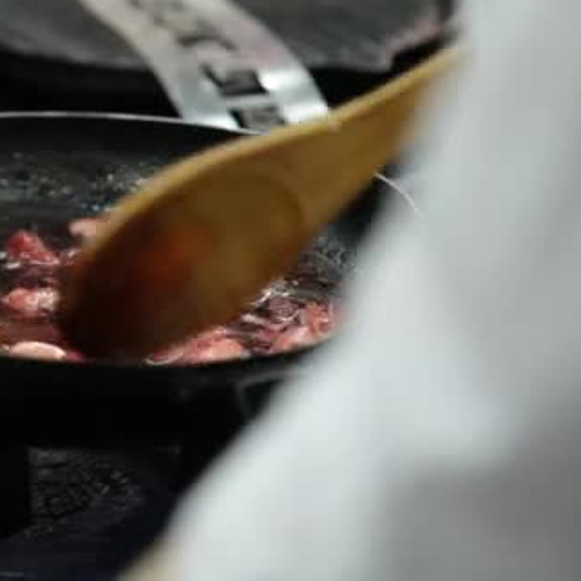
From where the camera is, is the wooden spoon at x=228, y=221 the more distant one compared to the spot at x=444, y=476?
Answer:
yes
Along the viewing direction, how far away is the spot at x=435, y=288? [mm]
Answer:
About 659 millimeters from the camera.
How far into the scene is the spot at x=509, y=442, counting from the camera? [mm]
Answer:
I'd estimate 653 millimeters.
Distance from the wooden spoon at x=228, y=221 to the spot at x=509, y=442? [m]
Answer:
roughly 0.186 meters
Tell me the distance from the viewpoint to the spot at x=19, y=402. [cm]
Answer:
I'd estimate 81.8 centimeters.
